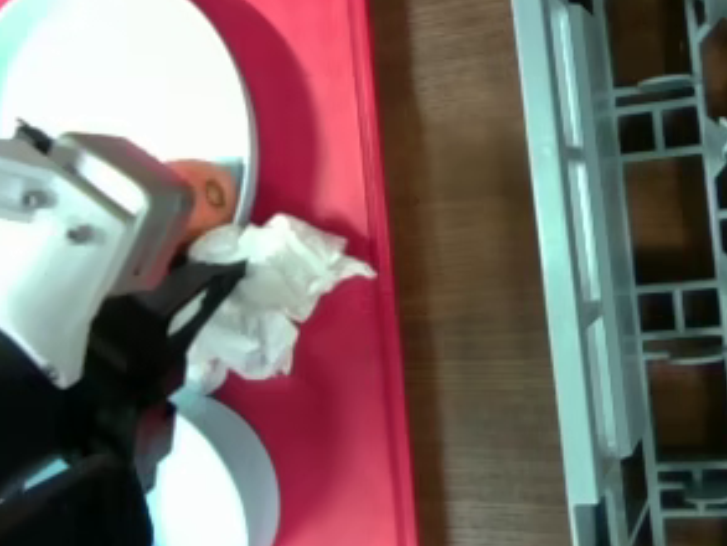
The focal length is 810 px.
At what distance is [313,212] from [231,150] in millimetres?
49

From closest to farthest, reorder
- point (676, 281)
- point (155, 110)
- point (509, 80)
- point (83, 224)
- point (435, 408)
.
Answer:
point (83, 224)
point (676, 281)
point (509, 80)
point (435, 408)
point (155, 110)

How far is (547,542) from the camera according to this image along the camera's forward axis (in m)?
0.352

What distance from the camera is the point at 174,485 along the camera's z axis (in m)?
0.422

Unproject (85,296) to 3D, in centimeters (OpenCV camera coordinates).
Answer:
(-8.4, 0.6, 27.2)

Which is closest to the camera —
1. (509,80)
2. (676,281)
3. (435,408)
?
(676,281)

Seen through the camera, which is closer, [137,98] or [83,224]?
[83,224]

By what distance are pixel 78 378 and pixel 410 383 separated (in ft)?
0.466

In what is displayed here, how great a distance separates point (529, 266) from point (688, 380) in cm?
8.1

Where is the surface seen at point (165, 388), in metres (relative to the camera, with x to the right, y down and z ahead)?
(-0.067, 0.039, 0.302)

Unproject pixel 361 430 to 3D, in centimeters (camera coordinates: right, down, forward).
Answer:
(0.1, 7.2, 38.3)

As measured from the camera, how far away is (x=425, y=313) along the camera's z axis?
1.200ft

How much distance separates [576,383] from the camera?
9.22 inches

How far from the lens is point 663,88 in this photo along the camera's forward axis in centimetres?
29.2

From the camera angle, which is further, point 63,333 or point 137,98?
point 137,98

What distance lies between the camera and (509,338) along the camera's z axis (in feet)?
1.146

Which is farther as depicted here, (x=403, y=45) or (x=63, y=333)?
(x=403, y=45)

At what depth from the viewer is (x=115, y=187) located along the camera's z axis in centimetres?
26.1

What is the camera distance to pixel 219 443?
0.384 m

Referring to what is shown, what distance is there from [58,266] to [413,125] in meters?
0.160

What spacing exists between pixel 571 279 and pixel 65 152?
0.157m

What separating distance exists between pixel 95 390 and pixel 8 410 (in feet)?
0.081

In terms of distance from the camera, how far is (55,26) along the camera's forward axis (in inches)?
16.98
